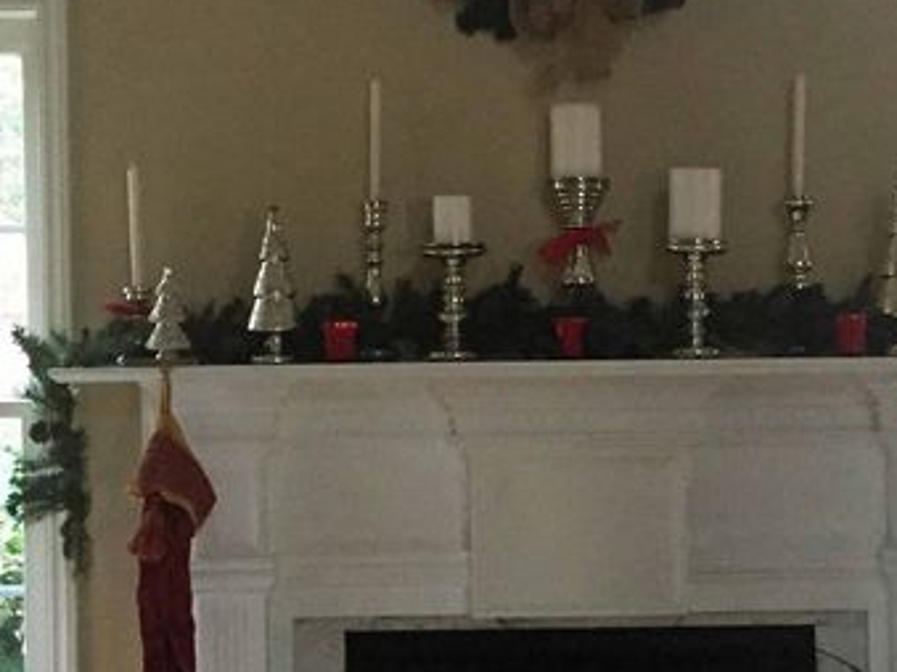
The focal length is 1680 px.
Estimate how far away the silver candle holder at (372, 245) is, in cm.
359.8
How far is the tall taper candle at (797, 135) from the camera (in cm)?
362.0
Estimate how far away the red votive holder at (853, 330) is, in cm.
349.6
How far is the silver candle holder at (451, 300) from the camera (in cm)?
351.0
